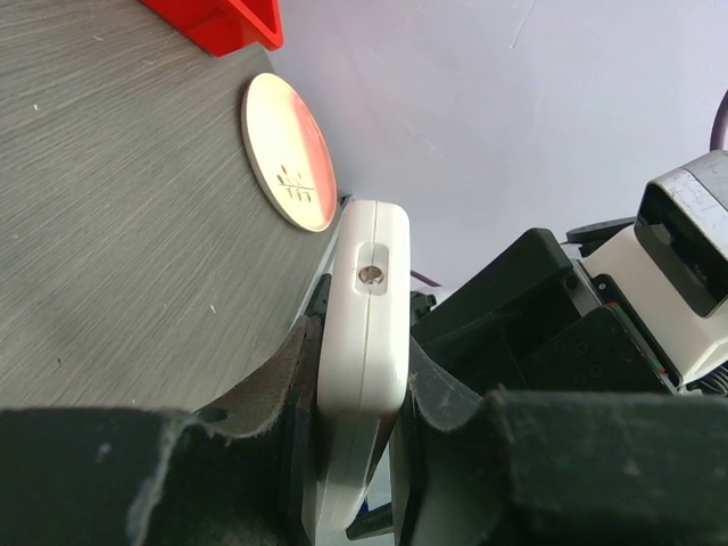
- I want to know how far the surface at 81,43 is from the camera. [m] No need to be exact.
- Around 0.33 metres.
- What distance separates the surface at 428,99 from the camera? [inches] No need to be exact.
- Around 25 inches.
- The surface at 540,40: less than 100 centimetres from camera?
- Yep.
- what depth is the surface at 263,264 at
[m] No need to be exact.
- Around 0.48 metres.
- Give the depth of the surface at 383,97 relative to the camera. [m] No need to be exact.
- Around 0.65 metres.
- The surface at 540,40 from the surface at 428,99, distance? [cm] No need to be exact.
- Around 16 centimetres.
